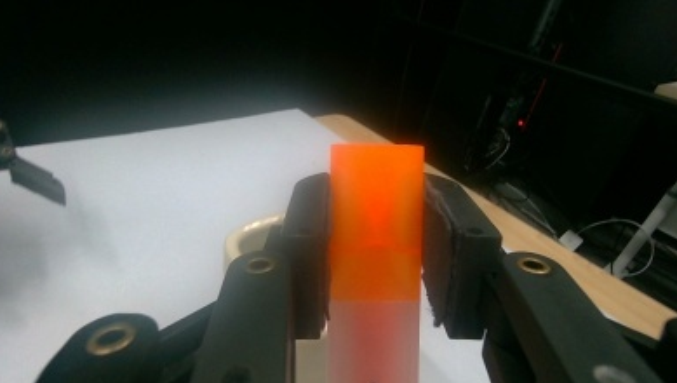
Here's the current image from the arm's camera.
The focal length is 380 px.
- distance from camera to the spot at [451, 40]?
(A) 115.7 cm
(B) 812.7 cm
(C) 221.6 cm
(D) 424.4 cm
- A
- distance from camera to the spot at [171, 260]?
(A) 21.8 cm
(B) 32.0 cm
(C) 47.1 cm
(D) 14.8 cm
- B
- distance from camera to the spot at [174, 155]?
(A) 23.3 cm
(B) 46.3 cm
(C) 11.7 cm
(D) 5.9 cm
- B
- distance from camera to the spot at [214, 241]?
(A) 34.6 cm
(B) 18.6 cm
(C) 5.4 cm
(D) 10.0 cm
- A
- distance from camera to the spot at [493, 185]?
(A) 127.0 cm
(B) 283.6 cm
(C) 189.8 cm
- C
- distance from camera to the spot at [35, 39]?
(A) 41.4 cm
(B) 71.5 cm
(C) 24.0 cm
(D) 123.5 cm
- B
